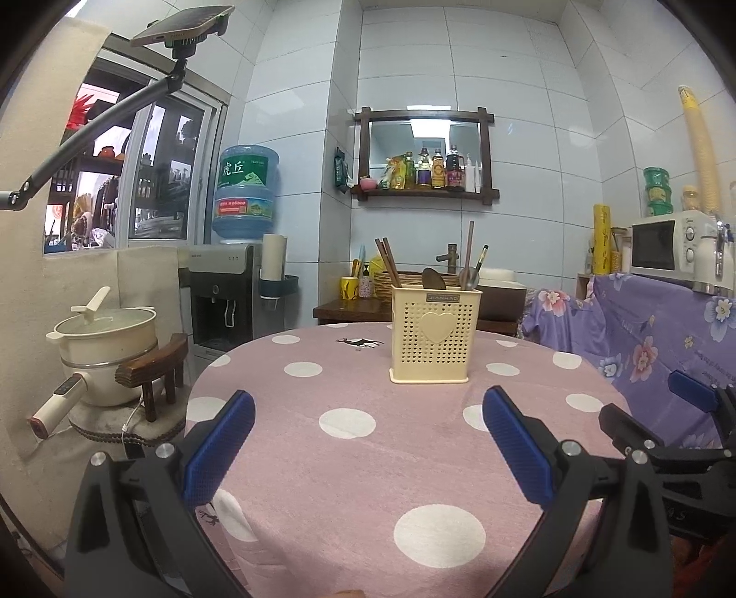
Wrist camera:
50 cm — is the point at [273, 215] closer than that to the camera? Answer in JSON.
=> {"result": false}
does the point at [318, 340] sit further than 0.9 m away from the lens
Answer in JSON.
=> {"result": false}
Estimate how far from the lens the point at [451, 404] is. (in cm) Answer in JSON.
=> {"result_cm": 37.9}
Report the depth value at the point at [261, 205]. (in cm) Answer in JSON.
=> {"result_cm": 100.2}
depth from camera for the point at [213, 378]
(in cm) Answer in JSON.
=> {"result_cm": 41.5}
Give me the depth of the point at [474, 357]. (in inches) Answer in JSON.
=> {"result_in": 22.6}
